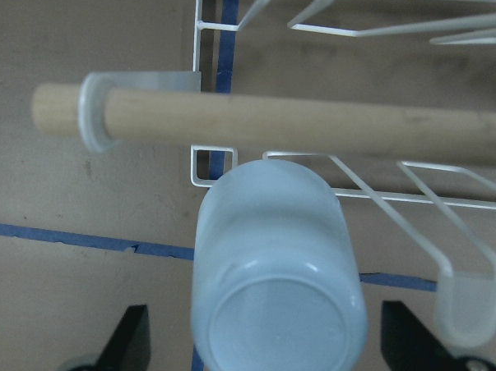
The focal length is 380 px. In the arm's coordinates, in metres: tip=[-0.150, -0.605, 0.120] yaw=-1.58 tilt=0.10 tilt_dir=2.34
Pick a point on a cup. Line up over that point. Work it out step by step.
Cup: pixel (279, 305)
Where the gripper would land: (262, 311)
Error right in the image ~ 0.005 m
Error up in the image ~ 0.025 m
Image right, in the arm's axes = (cos(yaw), sin(yaw)) = (cos(-1.58), sin(-1.58)) = (-0.009, -1.000)
Image up, in the arm's axes = (-sin(yaw), cos(yaw)) = (1.000, -0.009)
Move = error right * image right + error up * image up = 0.005 * (-0.009, -1.000) + 0.025 * (1.000, -0.009) = (0.025, -0.005) m
Target = tip + move = (-0.150, -0.605) + (0.025, -0.005) = (-0.125, -0.610) m
Length of the move = sqrt(0.025**2 + (-0.005)**2) = 0.025 m
Lined up to begin with (within 0.02 m)? 0.025 >= 0.02, so no
